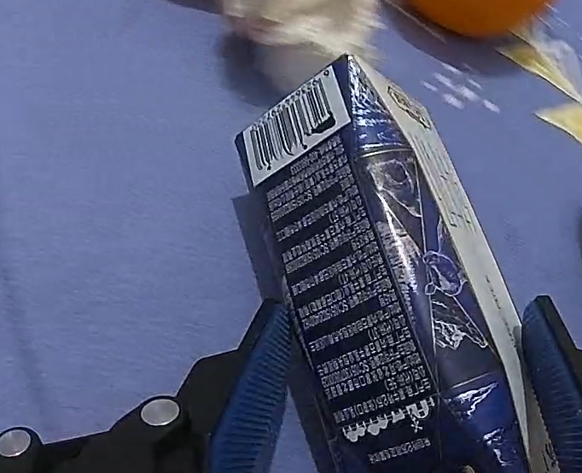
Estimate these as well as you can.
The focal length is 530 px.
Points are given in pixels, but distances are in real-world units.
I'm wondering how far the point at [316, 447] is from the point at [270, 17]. Close to 5.2 in.
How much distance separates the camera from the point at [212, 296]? Roughly 5.9 in.
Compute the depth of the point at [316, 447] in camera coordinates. About 5.4 in.
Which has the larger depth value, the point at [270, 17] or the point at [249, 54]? The point at [249, 54], by depth.
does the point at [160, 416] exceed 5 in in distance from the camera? No.
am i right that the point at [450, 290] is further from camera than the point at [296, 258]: No.
